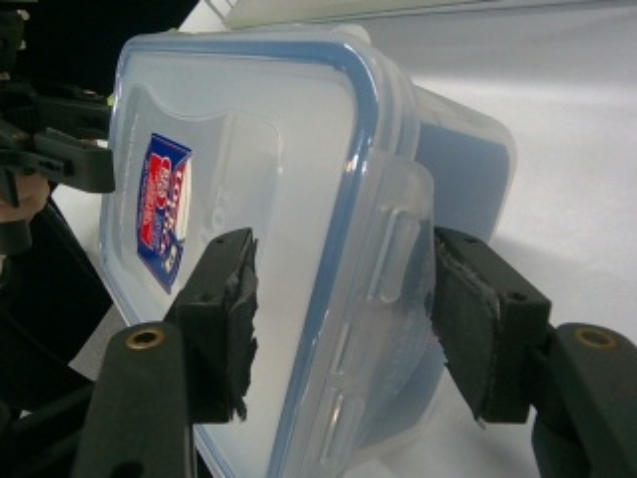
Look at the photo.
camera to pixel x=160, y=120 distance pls 198 mm.
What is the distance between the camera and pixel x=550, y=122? 181 mm.
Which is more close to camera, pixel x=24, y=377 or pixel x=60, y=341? Pixel x=24, y=377.
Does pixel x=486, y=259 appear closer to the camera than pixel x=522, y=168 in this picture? Yes.
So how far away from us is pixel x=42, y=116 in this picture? 255 mm.
